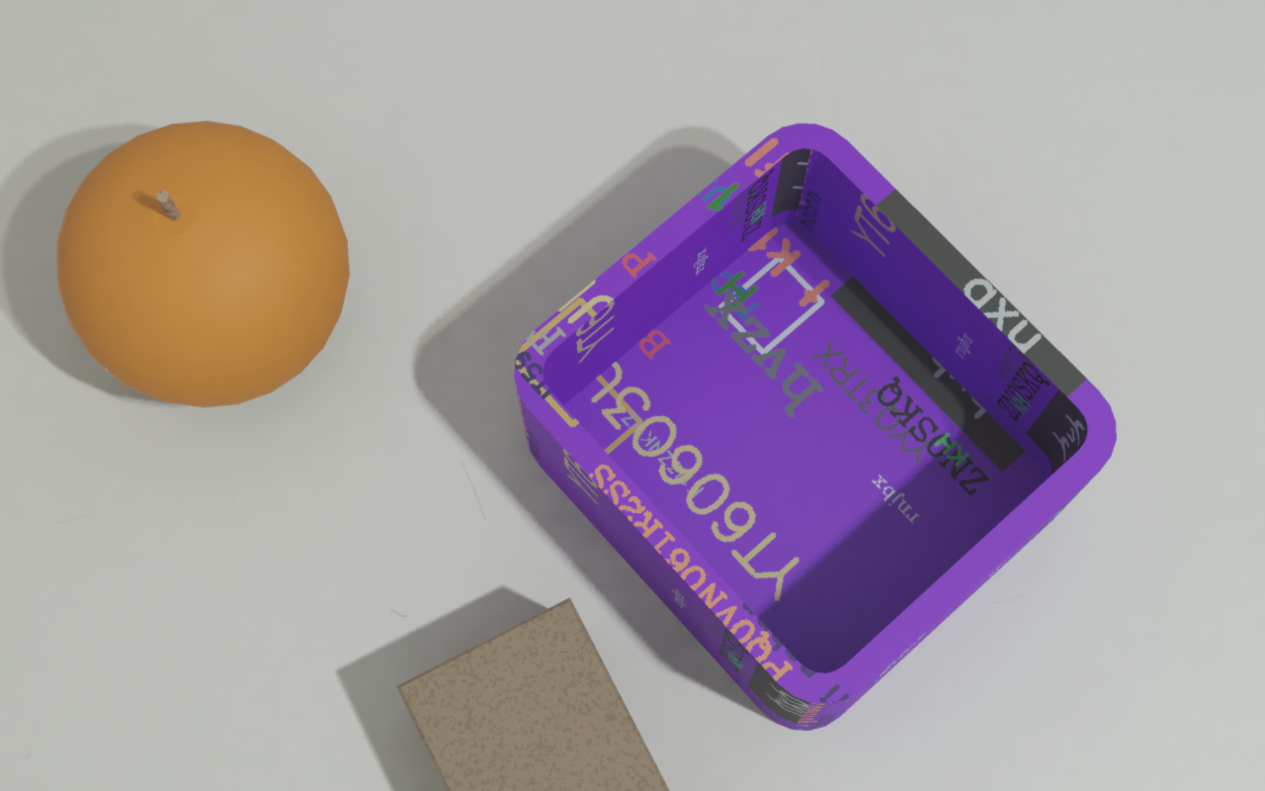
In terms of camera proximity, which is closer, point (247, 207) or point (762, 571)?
point (247, 207)

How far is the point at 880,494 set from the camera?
0.428 meters

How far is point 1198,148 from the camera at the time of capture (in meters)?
0.456

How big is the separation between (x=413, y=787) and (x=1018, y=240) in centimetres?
19.1

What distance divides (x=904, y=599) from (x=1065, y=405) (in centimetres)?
6.0

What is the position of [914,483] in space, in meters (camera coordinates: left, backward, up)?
(-0.065, -0.428, -0.020)

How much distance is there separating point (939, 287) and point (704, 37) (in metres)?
0.102

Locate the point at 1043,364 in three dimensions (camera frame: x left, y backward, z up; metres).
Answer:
(-0.086, -0.391, 0.007)

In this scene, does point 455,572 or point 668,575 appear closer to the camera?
point 668,575

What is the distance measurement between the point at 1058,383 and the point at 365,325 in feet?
0.532

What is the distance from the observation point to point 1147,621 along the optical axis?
0.422 meters

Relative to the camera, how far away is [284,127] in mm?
457

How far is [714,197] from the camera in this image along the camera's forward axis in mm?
402

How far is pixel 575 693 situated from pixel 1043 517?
4.05 inches

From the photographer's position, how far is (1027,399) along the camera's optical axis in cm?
40.8

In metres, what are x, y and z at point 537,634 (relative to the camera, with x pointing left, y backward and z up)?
(0.020, -0.391, -0.050)

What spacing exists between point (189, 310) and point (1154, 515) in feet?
0.725

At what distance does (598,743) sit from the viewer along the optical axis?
1.262 feet

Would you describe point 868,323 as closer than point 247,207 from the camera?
No

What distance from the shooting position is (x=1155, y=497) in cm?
43.0

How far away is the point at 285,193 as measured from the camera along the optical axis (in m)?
0.398
